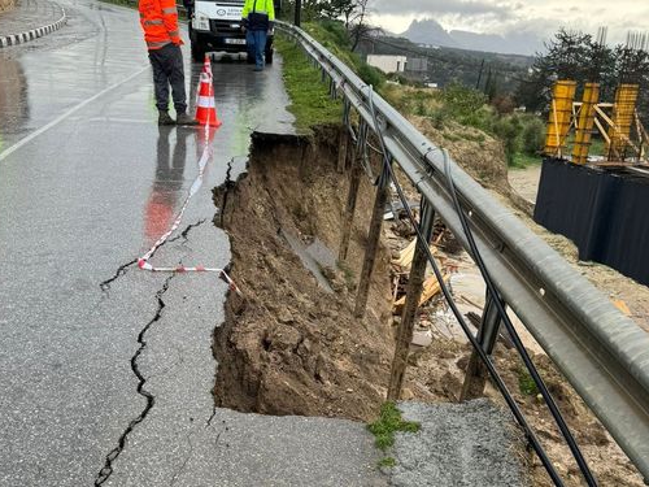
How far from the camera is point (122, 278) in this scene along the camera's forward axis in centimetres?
445

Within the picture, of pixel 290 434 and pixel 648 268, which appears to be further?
pixel 648 268

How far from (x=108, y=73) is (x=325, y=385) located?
13215 millimetres

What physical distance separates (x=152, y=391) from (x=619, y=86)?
28.2 m

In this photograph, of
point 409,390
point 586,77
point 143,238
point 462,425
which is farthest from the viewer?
point 586,77

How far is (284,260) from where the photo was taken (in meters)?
7.09

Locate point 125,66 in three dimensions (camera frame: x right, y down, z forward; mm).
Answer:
(-5273, -4671, 17041)

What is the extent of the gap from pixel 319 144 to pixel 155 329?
6.89 meters

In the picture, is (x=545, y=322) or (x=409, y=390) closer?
(x=545, y=322)

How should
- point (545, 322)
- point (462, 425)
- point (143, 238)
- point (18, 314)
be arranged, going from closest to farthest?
point (545, 322), point (462, 425), point (18, 314), point (143, 238)

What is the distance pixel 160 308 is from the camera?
405cm

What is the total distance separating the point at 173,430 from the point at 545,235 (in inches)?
947

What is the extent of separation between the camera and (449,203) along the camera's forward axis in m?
4.02

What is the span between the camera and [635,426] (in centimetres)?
189

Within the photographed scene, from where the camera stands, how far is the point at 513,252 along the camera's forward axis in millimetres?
2915

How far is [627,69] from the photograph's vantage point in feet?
100

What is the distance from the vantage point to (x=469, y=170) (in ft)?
72.9

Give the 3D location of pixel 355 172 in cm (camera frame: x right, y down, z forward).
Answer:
(40, -94, 848)

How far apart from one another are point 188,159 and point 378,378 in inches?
143

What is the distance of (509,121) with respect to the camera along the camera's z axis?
43.4 meters

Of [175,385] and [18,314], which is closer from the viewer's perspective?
[175,385]

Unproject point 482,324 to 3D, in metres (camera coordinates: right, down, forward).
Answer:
(0.78, 0.40, 3.19)

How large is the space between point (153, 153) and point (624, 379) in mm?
6884
